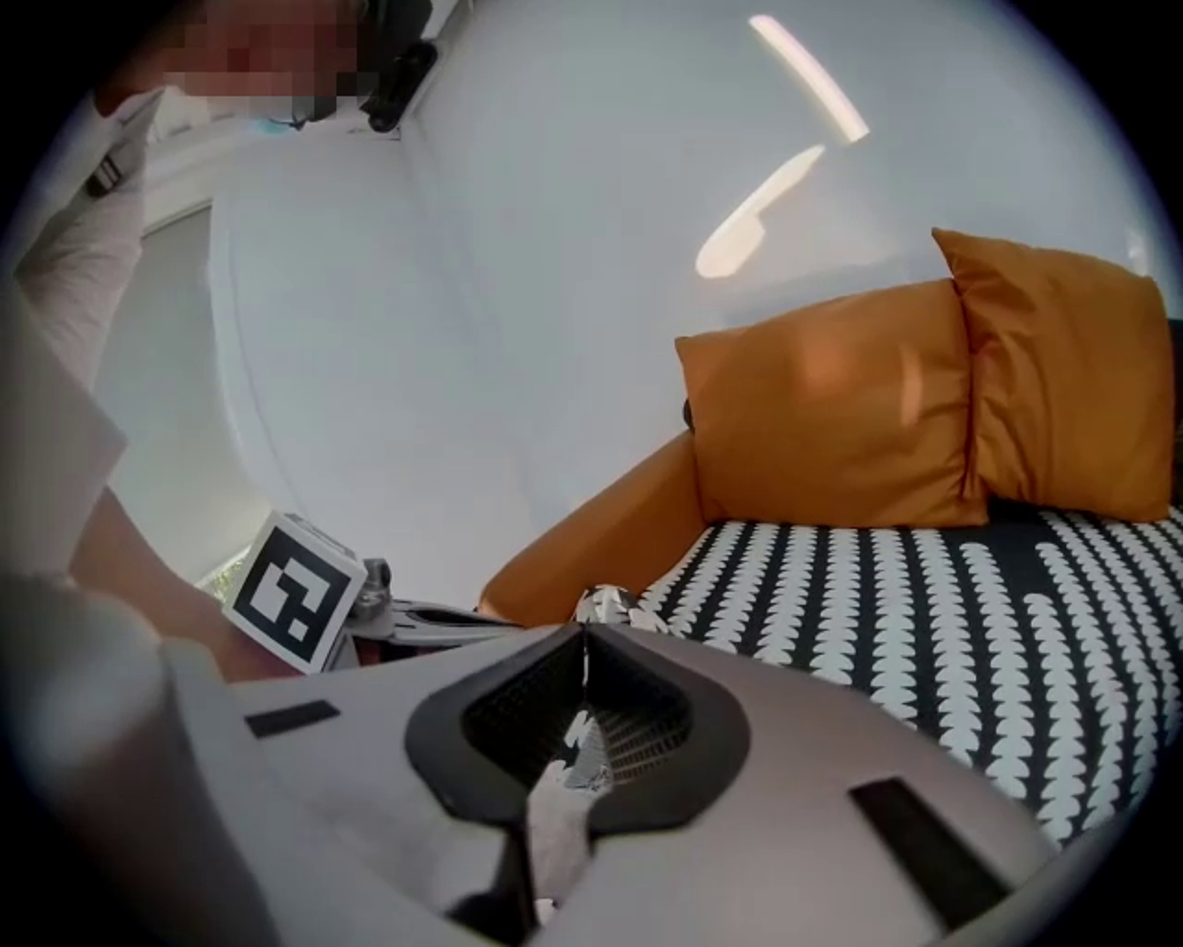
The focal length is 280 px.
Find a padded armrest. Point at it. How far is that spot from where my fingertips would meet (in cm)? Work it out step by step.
Where the fingertips would meet: pixel (572, 611), depth ≈ 10.7 cm
Padded armrest: pixel (625, 537), depth ≈ 41.1 cm
Forward = object depth - fingertip depth = 41.1 - 10.7 = 30.4 cm
Right of the fingertips ≈ 6.1 cm
Down from the fingertips ≈ 3.3 cm
Distance = sqrt(forward^2 + right^2 + down^2) = sqrt(30.4^2 + 6.1^2 + 3.3^2) = 31.2 cm
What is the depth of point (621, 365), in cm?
77.5
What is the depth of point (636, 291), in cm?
64.3
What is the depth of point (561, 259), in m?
0.72
